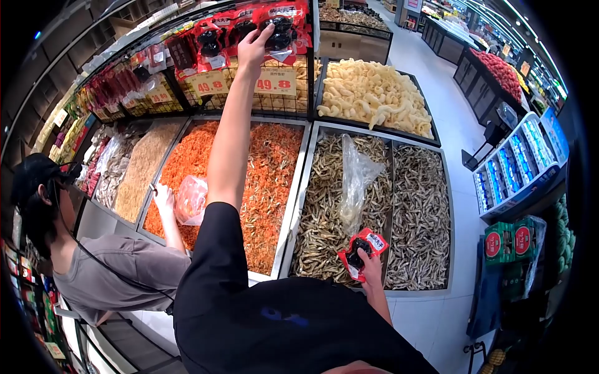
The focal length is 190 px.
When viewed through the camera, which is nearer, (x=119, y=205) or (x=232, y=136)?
(x=232, y=136)

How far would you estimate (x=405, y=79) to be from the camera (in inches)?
40.24

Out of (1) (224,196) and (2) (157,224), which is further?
(2) (157,224)

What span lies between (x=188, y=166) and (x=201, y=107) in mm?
536

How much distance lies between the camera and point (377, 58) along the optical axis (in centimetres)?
211.3

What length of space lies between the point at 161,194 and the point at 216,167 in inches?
15.55

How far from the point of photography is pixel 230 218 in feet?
0.98

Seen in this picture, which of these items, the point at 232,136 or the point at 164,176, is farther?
the point at 164,176

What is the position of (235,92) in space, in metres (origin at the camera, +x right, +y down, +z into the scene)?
(-0.102, -0.185, 0.330)

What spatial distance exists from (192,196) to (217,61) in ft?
1.78

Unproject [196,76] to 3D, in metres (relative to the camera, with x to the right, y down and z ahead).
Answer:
(-0.481, -0.587, 0.799)

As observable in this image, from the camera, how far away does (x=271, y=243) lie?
742mm

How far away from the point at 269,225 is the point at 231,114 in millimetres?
517

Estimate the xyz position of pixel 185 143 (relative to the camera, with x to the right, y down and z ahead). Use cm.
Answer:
(-51.6, -22.6, 84.7)

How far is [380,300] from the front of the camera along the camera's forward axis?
0.42 meters

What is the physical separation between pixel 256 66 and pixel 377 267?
0.59m

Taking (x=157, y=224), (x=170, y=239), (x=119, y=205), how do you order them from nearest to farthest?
(x=170, y=239) → (x=157, y=224) → (x=119, y=205)

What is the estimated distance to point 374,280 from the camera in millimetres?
452

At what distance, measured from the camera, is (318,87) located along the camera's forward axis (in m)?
1.11

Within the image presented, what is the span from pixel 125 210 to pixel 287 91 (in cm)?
114.7

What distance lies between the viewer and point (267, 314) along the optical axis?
8.86 inches

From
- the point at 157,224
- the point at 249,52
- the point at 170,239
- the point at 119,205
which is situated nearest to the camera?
the point at 249,52

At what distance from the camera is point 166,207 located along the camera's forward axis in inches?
22.10
